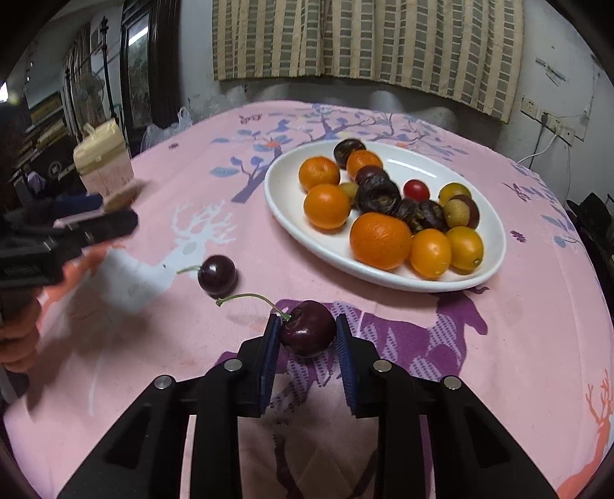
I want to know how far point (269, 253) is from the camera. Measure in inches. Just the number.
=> 7.5
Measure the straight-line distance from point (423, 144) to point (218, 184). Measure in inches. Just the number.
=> 15.2
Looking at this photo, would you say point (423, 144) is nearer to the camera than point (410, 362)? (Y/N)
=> N
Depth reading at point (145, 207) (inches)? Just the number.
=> 9.6
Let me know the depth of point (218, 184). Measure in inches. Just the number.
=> 10.8
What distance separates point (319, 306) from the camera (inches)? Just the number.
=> 4.7
